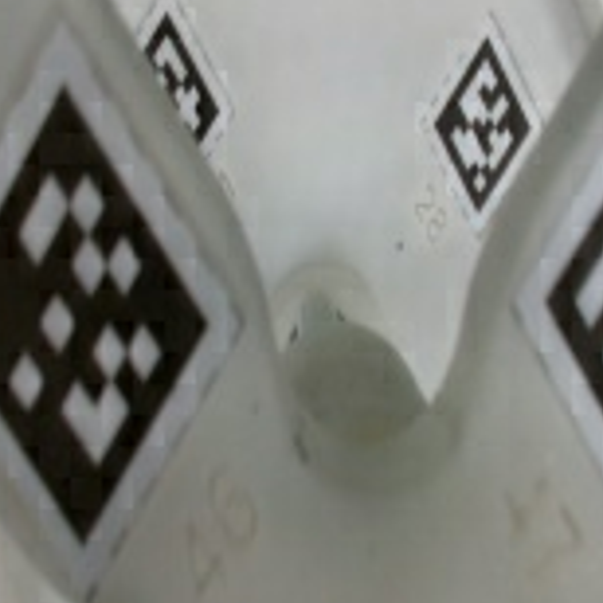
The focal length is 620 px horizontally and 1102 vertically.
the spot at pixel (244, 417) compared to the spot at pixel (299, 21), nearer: the spot at pixel (244, 417)
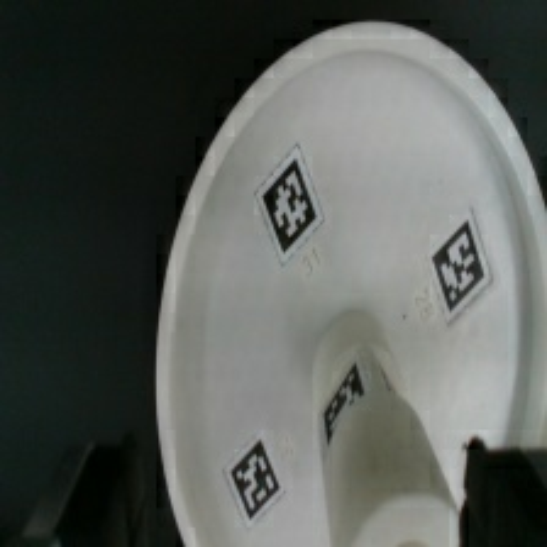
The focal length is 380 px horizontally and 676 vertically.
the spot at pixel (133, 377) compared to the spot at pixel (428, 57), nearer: the spot at pixel (428, 57)
